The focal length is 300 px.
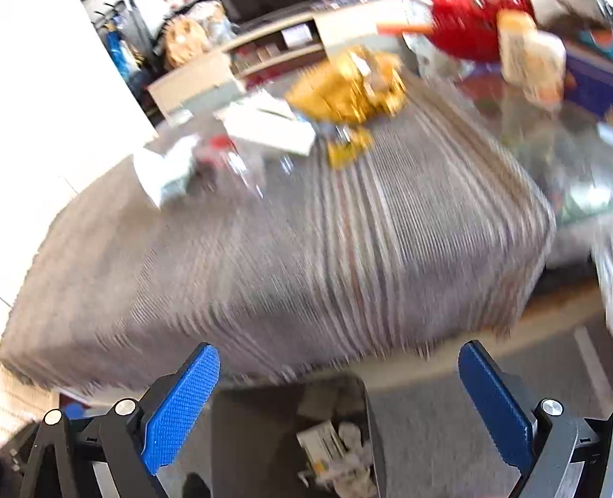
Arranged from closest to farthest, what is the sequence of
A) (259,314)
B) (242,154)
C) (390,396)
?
(259,314) → (242,154) → (390,396)

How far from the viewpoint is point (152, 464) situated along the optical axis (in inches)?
2.22

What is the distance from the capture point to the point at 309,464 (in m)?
0.399

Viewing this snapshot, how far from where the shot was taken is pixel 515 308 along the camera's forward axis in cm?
20.9

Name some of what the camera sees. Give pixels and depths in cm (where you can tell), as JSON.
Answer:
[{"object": "table", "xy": [289, 245], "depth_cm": 21.4}, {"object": "pale jar", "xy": [530, 61], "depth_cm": 20.9}, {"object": "gold wrapper", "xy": [351, 85], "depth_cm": 24.9}, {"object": "red bag", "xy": [468, 22], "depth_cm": 27.6}, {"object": "white carton", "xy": [271, 128], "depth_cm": 23.2}, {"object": "dark grey bin", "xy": [250, 477]}]

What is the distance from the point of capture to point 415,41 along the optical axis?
118.0cm

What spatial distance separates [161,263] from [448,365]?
0.439m

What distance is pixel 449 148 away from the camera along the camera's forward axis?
22.3cm

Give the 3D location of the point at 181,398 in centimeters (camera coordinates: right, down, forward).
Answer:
(-4.2, 4.7, 8.2)

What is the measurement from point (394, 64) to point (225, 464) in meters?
0.486

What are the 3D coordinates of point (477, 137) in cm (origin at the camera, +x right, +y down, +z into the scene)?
(14.5, -9.9, 21.5)

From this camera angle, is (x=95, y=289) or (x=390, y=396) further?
(x=390, y=396)

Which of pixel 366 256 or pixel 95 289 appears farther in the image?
pixel 95 289

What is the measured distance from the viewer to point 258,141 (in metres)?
0.233

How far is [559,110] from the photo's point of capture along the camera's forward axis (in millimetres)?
220

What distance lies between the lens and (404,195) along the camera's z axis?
20.6 centimetres

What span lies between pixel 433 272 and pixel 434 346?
13.1 centimetres

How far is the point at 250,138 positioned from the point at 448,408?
47.7 cm
